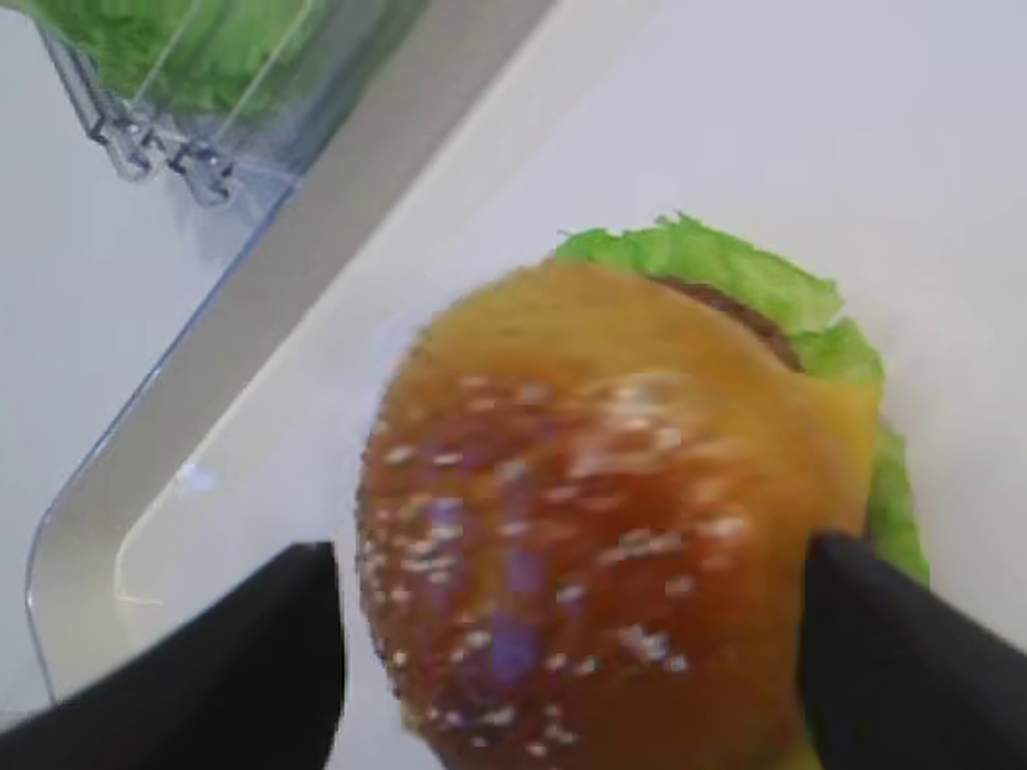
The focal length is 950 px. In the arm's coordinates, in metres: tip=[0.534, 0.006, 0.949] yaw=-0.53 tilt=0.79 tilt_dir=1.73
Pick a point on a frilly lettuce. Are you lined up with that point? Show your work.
Frilly lettuce: at (712, 263)
Where the gripper would land if lowered vertically: (588, 641)
Gap right in the image ≈ -0.001 m
Gap up in the image ≈ 0.070 m
Image right, in the arm's axes = (cos(yaw), sin(yaw)) = (cos(-0.53), sin(-0.53)) = (0.863, -0.506)
Image up, in the arm's axes = (-sin(yaw), cos(yaw)) = (0.506, 0.863)
Move = gap right * image right + gap up * image up = -0.001 * (0.863, -0.506) + 0.070 * (0.506, 0.863) = (0.035, 0.061) m
Target = tip + move = (0.534, 0.006) + (0.035, 0.061) = (0.569, 0.067) m
Distance to move = sqrt(0.035^2 + 0.061^2) = 0.070 m
Lined up (within 0.02 m)? 0.070 >= 0.02, so no
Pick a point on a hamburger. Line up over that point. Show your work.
Hamburger: at (576, 469)
Where the gripper would land if lowered vertically: (588, 641)
Gap right in the image ≈ -0.001 m
Gap up in the image ≈ 0.023 m
Image right, in the arm's axes = (cos(yaw), sin(yaw)) = (cos(-0.53), sin(-0.53)) = (0.863, -0.506)
Image up, in the arm's axes = (-sin(yaw), cos(yaw)) = (0.506, 0.863)
Move = gap right * image right + gap up * image up = -0.001 * (0.863, -0.506) + 0.023 * (0.506, 0.863) = (0.011, 0.020) m
Target = tip + move = (0.534, 0.006) + (0.011, 0.020) = (0.545, 0.026) m
Distance to move = sqrt(0.011^2 + 0.020^2) = 0.023 m
Already lined up (within 0.02 m)? 0.023 >= 0.02, so no
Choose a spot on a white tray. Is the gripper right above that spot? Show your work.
White tray: at (111, 564)
Where the gripper would land if lowered vertically: (588, 641)
Gap right in the image ≈ -0.243 m
Gap up in the image ≈ 0.023 m
Image right, in the arm's axes = (cos(yaw), sin(yaw)) = (cos(-0.53), sin(-0.53)) = (0.863, -0.506)
Image up, in the arm's axes = (-sin(yaw), cos(yaw)) = (0.506, 0.863)
Move = gap right * image right + gap up * image up = -0.243 * (0.863, -0.506) + 0.023 * (0.506, 0.863) = (-0.198, 0.143) m
Target = tip + move = (0.534, 0.006) + (-0.198, 0.143) = (0.336, 0.149) m
Distance to move = sqrt((-0.198)^2 + 0.143^2) = 0.244 m
Lined up (within 0.02 m)? 0.244 >= 0.02, so no
